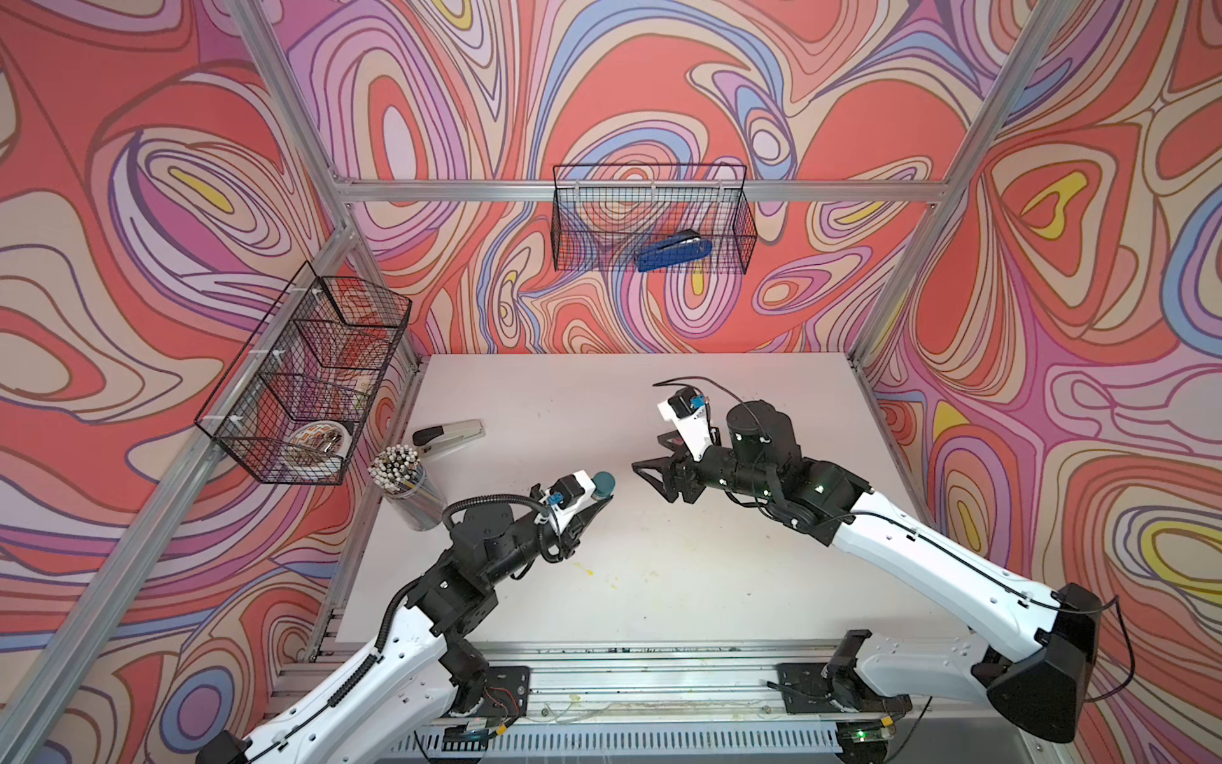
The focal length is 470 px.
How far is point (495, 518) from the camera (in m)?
0.546
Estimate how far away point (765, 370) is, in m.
1.223
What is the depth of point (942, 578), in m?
0.439
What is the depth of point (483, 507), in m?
0.556
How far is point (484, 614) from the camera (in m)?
0.562
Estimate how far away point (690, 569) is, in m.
0.883
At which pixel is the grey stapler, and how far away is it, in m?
(458, 433), 1.049 m
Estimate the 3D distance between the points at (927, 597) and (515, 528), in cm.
43.4
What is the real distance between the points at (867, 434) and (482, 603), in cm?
92.5
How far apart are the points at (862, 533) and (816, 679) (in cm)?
41.9
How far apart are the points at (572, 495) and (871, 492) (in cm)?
33.5
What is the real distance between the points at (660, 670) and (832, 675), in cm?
26.6
